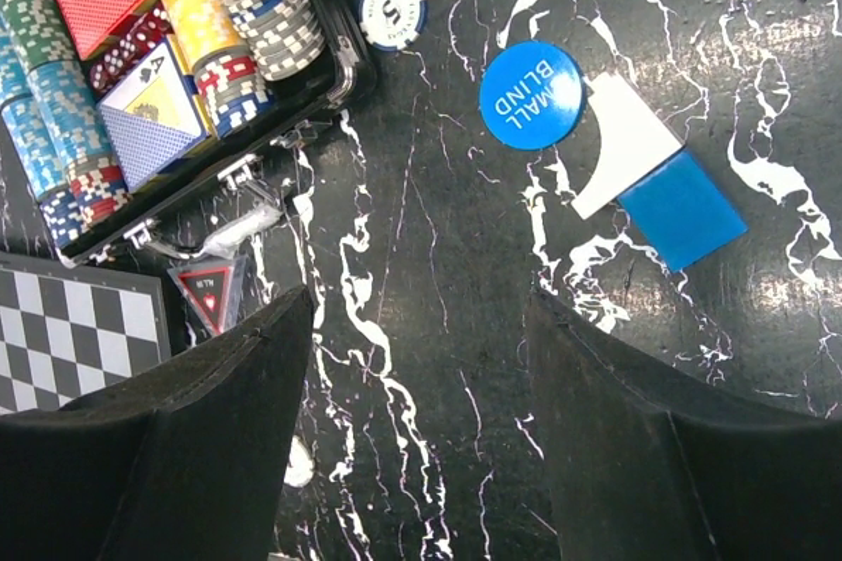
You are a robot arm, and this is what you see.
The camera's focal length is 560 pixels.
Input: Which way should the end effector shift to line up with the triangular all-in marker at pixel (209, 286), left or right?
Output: Hmm, left.
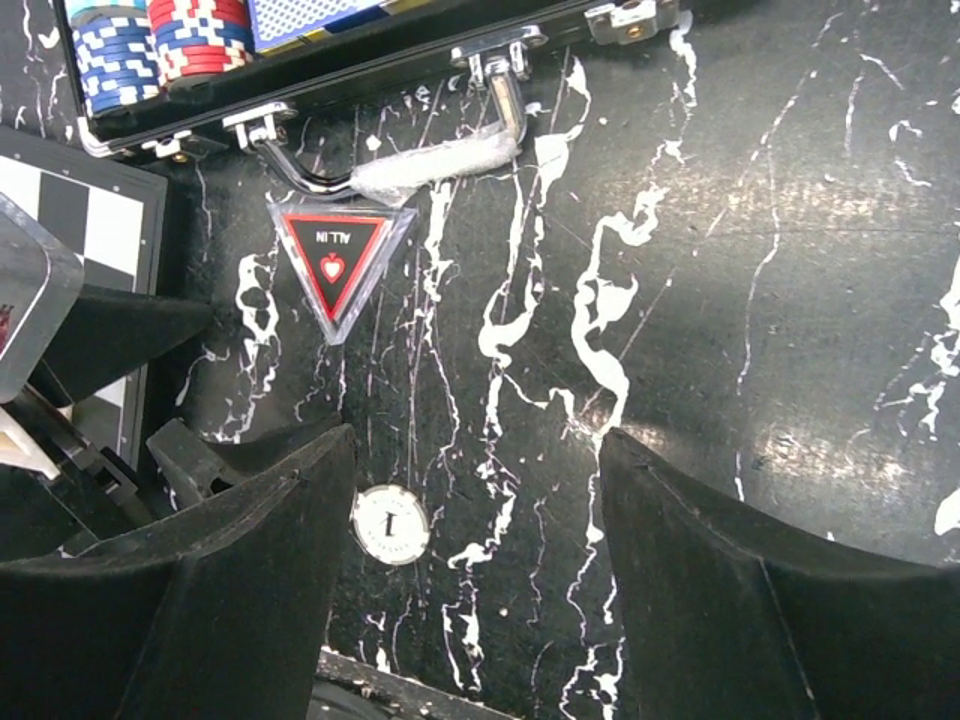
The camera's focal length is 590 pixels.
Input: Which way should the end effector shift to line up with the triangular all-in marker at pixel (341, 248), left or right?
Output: Hmm, left.
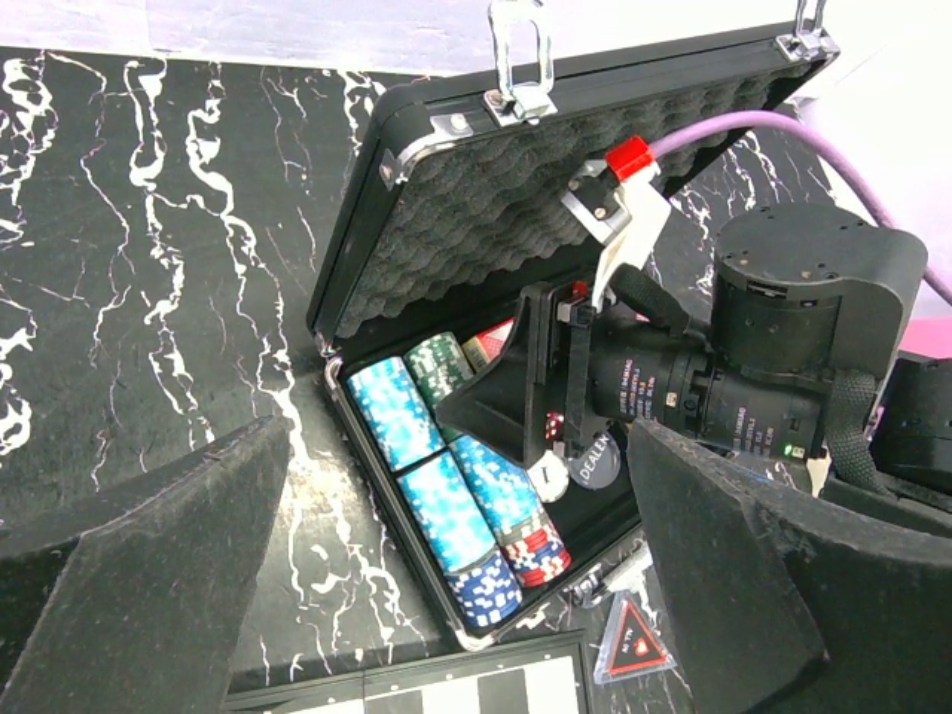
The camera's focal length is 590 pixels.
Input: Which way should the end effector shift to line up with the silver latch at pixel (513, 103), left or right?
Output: Hmm, right.
